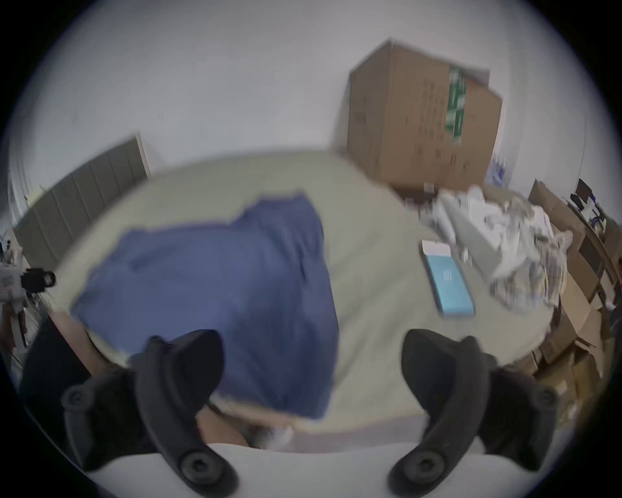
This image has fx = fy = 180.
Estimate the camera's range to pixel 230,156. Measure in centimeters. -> 105.3
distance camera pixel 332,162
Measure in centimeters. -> 88.1
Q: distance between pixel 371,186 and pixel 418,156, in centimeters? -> 21.2
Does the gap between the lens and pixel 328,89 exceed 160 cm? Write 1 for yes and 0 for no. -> 0
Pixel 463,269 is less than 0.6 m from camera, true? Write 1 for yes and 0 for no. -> 1
